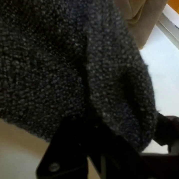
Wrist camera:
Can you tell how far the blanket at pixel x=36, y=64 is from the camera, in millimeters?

117 mm

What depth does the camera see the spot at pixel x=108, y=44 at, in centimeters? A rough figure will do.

11 cm

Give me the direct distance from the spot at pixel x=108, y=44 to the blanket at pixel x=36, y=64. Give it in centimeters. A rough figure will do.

5 cm

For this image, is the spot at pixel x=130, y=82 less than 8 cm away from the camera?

no

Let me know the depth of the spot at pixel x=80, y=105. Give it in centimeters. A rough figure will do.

12 cm

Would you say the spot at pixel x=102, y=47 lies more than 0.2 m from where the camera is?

no

